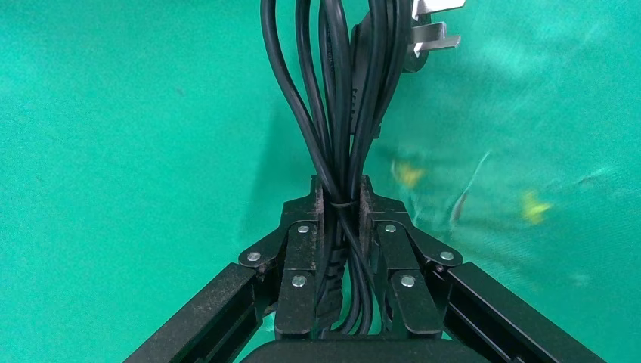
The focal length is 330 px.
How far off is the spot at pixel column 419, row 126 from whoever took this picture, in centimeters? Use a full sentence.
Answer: Measured from the camera, the spot at pixel column 419, row 126 is 18.2 cm away.
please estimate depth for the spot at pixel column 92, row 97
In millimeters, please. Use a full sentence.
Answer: The depth of the spot at pixel column 92, row 97 is 246 mm.
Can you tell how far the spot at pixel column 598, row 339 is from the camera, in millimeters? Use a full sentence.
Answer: Along the camera's viewing axis, the spot at pixel column 598, row 339 is 169 mm out.
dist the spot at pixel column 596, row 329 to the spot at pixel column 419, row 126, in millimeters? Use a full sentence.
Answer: The spot at pixel column 596, row 329 and the spot at pixel column 419, row 126 sit about 139 mm from each other.
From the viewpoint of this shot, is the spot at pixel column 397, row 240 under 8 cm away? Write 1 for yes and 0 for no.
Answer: 0
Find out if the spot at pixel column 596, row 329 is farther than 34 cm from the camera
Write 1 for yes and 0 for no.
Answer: 0
